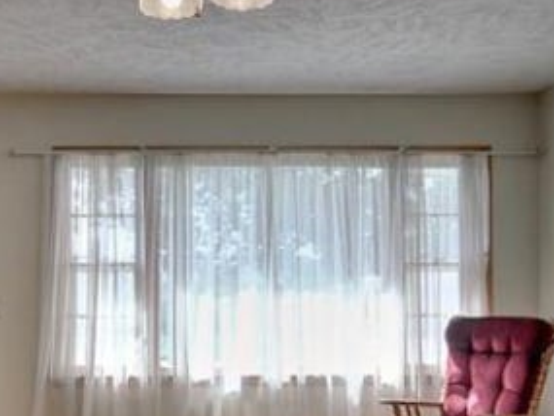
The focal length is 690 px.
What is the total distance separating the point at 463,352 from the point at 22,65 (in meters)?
2.91

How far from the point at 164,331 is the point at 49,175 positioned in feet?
3.96

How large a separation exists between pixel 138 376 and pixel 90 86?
178 centimetres

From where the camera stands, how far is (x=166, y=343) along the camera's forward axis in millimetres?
4141

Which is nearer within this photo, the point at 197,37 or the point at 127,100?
the point at 197,37

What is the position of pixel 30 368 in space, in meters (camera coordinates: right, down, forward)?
(-1.55, 1.00, 4.09)

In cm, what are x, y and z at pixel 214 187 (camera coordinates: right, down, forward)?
(-40, -12, 433)

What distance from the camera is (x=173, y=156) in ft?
14.1

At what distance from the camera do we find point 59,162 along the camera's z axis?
4.22 m

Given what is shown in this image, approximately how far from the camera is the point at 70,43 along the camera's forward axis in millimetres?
3444

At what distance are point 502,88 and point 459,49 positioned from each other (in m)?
0.87

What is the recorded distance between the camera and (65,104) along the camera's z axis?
433 centimetres

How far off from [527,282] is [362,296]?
3.59ft

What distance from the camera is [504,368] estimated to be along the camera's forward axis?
374 centimetres

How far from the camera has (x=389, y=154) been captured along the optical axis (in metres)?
4.51

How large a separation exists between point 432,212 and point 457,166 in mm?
338

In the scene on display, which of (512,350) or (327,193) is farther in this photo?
(327,193)

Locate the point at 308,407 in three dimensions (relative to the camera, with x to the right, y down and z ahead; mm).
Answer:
(188, 1238, 4239)

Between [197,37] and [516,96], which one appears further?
[516,96]

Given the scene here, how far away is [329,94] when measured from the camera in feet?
14.9

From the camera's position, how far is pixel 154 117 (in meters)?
4.39
